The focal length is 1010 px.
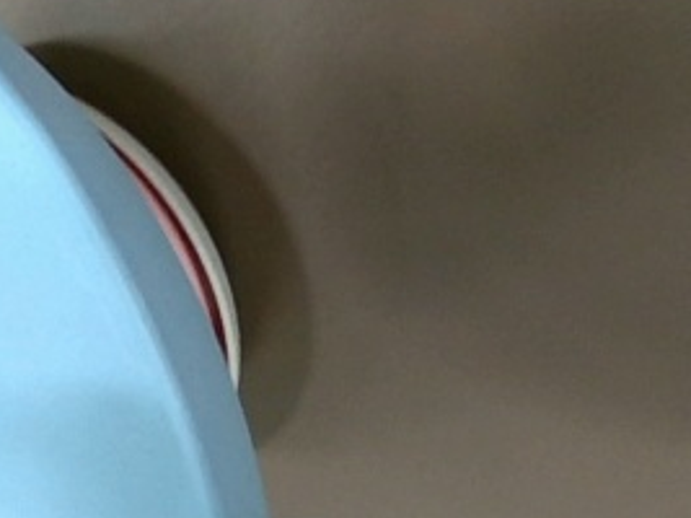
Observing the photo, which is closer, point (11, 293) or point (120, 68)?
point (11, 293)

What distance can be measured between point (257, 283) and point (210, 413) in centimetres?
23.9

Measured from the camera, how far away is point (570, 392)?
0.34 meters

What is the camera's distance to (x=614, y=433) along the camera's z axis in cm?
33.7

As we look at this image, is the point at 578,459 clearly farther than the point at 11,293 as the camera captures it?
Yes

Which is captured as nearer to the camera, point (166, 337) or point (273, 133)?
point (166, 337)

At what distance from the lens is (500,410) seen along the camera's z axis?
1.159 feet

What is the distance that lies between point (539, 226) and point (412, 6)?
0.08 m

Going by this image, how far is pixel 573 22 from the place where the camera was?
28.6 centimetres

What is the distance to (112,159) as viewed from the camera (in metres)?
0.15

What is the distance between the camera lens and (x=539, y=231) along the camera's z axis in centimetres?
31.8

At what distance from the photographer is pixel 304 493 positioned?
409 mm

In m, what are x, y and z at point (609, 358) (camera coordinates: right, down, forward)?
(0.085, 0.032, 0.327)

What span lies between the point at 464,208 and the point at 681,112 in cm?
7.5

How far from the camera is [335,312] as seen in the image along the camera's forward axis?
1.202ft

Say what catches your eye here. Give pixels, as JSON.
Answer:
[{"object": "pink plate", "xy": [174, 242]}]

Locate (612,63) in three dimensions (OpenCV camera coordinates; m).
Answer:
(0.076, -0.056, 0.286)

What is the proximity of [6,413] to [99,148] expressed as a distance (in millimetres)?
81
